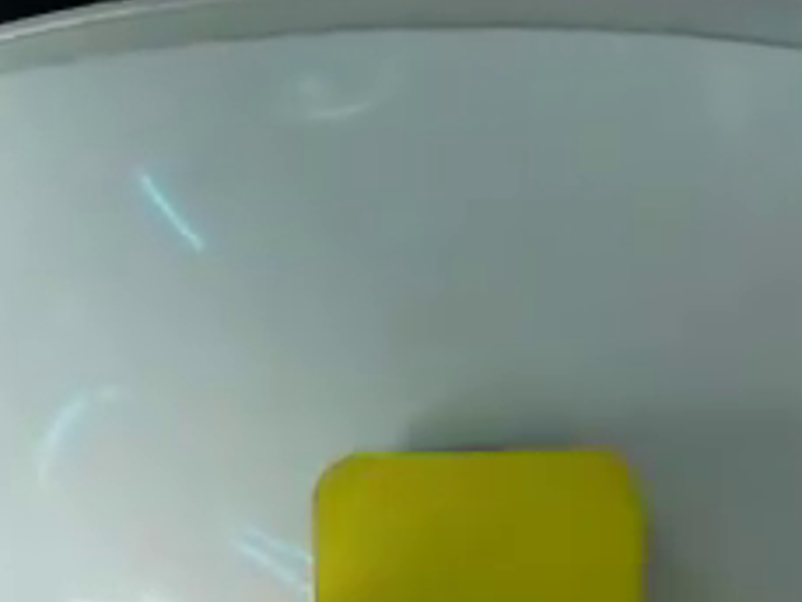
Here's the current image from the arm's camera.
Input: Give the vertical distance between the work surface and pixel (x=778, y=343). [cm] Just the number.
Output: 0.0
